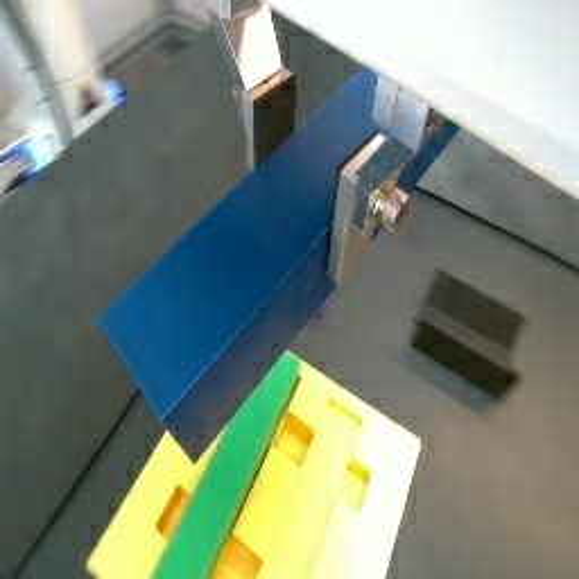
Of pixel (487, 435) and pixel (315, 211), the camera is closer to pixel (315, 211).
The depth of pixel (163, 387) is 11.3 cm.
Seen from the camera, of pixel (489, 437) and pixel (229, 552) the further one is pixel (489, 437).
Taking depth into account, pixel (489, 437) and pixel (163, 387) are 42.9 cm apart.
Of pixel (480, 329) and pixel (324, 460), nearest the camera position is pixel (324, 460).
